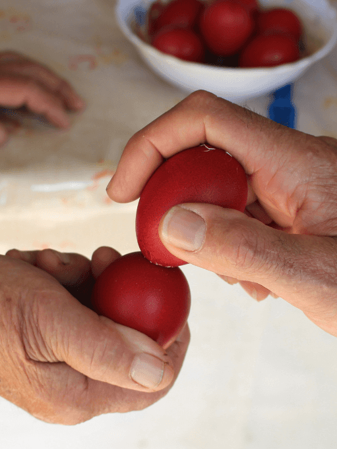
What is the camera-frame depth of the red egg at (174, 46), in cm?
73.9
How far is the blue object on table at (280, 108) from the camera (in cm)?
74.9
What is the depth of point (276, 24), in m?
0.755
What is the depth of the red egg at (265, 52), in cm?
73.5
